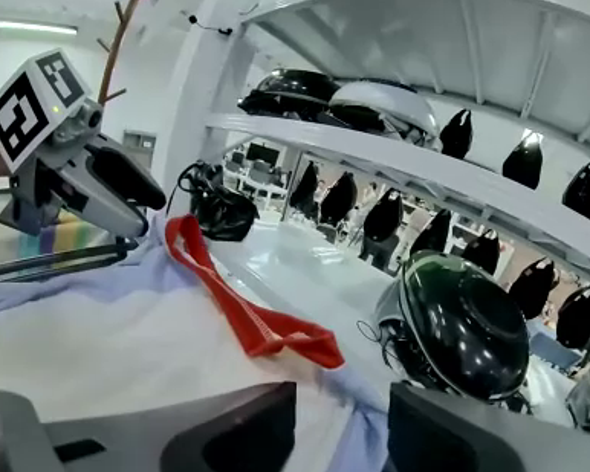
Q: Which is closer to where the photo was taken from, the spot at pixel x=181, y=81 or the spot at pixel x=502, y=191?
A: the spot at pixel x=502, y=191
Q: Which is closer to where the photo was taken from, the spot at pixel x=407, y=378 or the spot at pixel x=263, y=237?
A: the spot at pixel x=407, y=378
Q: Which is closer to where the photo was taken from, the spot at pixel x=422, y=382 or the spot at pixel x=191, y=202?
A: the spot at pixel x=422, y=382
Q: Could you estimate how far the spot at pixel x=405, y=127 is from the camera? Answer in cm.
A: 54.1 cm
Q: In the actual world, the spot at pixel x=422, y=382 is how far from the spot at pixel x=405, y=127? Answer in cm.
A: 61.2 cm
